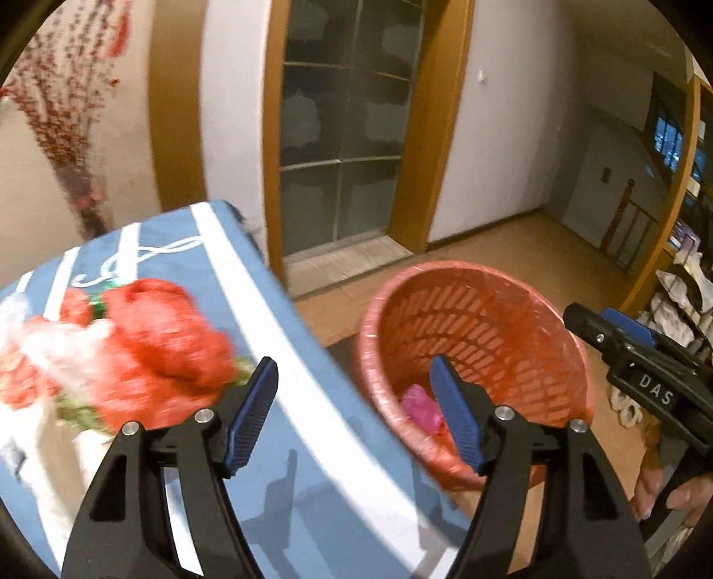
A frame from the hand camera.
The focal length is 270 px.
If I'm looking through this camera, how far away is the surface at [297, 284]?
(a) 894 centimetres (b) 142 centimetres (c) 262 centimetres (d) 484 centimetres
-> b
From the camera, how far is the surface at [554, 303]?
(a) 484 centimetres (b) 156 centimetres (c) 275 centimetres (d) 853 centimetres
-> b
How far apart, point to point, are the surface at [320, 105] and the surface at [407, 127]?
(a) 98 centimetres (b) 59 centimetres
-> b
how far between the surface at [344, 246] and the surface at [297, 284]
(a) 46 centimetres (b) 86 centimetres (c) 24 centimetres
-> a
